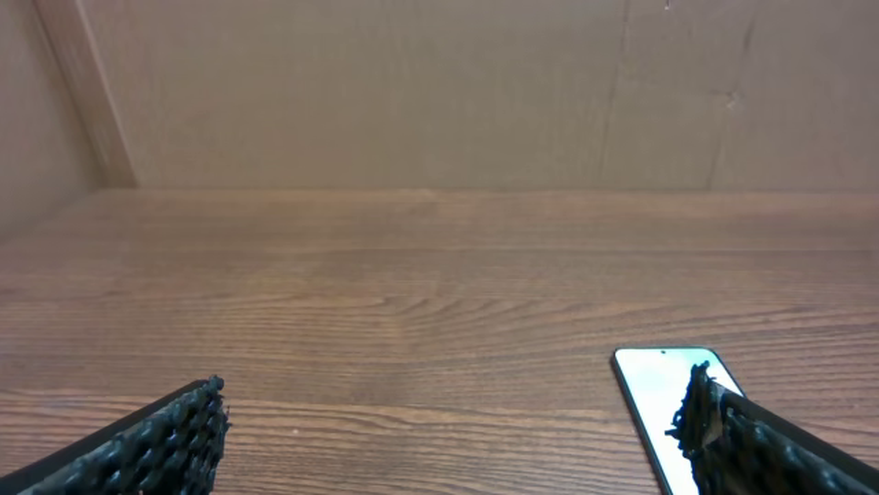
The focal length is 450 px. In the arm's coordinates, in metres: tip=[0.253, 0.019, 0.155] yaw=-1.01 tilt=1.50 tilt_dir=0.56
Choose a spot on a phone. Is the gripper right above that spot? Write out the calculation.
Phone: at (651, 369)
Going straight down, the gripper lands: below the image
Offset right in the image ≈ 0.150 m
Offset up in the image ≈ 0.166 m
Image right, in the arm's axes = (cos(yaw), sin(yaw)) = (cos(-1.01), sin(-1.01)) = (0.532, -0.847)
Image up, in the arm's axes = (-sin(yaw), cos(yaw)) = (0.847, 0.532)
Move = offset right × image right + offset up × image up = 0.150 × (0.532, -0.847) + 0.166 × (0.847, 0.532) = (0.220, -0.039) m
Target = tip + move = (0.253, 0.019) + (0.220, -0.039) = (0.473, -0.020) m
Distance to move = √(0.220² + (-0.039)²) = 0.223 m
Lined up (within 0.02 m)? 0.223 ≥ 0.02, so no
